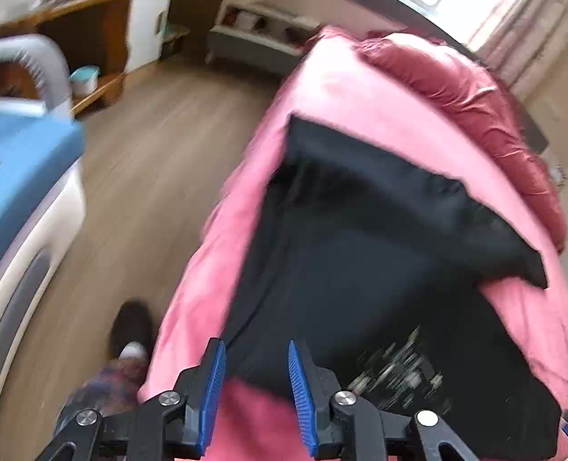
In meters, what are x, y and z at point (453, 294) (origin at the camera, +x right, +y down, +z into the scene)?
(0.201, 0.066, 0.276)

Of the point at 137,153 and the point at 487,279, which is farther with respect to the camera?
the point at 137,153

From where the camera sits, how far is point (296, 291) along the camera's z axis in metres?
0.211

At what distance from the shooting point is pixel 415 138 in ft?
1.774

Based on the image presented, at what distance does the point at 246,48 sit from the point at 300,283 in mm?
1468

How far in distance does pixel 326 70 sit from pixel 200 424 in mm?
735

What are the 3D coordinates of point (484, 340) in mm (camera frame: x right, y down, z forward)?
(278, 134, 283)

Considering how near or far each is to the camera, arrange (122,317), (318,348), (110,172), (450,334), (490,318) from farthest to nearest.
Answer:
(110,172)
(122,317)
(490,318)
(450,334)
(318,348)

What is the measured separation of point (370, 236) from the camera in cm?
27.5

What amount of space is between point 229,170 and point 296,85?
467mm

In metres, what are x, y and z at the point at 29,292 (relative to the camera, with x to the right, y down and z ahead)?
(-0.504, 0.104, 0.369)

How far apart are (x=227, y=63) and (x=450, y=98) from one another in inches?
47.12

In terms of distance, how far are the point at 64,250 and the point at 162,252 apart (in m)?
0.261

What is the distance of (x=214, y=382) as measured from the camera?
0.079 m

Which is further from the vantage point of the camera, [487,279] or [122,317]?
[122,317]

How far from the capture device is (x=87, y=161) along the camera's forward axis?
29.07 inches

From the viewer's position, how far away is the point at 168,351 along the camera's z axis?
18.4 centimetres

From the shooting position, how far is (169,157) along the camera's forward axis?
2.854 ft

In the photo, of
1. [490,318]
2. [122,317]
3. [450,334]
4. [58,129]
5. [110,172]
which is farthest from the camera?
[110,172]

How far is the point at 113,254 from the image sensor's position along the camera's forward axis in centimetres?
61.5

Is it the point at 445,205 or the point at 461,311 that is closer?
the point at 461,311

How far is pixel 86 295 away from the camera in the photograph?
1.740 ft

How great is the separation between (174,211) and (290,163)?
55.3cm
